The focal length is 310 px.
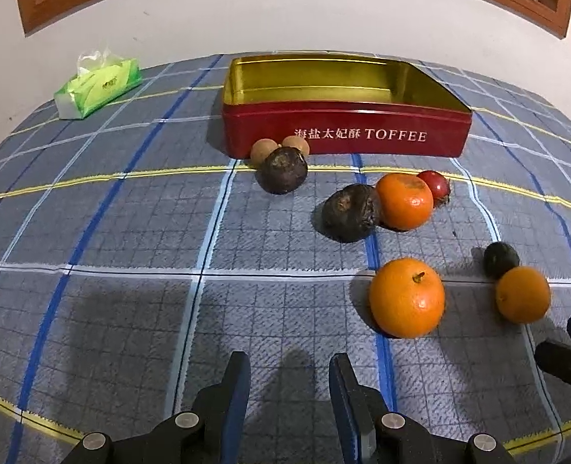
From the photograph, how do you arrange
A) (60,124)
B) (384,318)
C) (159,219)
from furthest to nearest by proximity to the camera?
1. (60,124)
2. (159,219)
3. (384,318)

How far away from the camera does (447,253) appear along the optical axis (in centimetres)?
19.1

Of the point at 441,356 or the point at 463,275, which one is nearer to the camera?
the point at 441,356

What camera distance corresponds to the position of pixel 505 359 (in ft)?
0.448

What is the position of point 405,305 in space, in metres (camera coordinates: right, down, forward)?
(0.056, 0.033, 0.134)

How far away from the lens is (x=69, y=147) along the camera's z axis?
1.081 ft

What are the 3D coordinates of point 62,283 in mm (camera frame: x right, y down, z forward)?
(-159, 30, 179)

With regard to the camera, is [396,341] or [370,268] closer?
[396,341]

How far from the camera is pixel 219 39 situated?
644 mm

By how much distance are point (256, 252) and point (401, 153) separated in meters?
0.175

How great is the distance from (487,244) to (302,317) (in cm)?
15.1

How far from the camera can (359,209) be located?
0.596ft

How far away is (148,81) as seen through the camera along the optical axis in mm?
482

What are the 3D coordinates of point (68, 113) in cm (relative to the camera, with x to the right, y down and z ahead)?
(-35.2, -21.0, 39.8)

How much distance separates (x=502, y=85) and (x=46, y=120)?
976 mm

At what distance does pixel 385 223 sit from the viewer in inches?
7.93

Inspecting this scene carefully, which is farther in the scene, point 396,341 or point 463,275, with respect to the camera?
point 463,275

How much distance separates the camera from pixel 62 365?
0.451 feet

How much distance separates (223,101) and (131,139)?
0.144 meters

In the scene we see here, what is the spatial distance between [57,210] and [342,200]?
252 millimetres

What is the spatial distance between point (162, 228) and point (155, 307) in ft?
0.212

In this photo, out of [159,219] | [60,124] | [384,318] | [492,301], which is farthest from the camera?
[60,124]

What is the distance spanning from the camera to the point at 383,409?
0.076 metres
